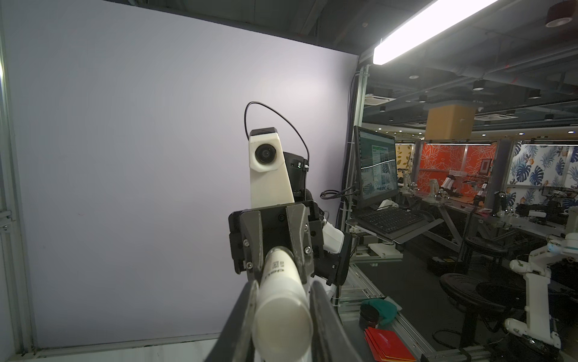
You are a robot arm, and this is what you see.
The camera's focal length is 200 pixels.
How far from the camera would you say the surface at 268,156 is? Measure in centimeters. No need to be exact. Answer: That's 20 cm.
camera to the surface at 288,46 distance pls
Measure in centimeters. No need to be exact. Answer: 65 cm from the camera.
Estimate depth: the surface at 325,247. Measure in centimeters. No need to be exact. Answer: The camera is 48 cm from the surface at 325,247.
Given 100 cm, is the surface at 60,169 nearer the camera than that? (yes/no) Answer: Yes
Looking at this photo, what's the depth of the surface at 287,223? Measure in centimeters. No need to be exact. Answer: Estimated at 21 cm.
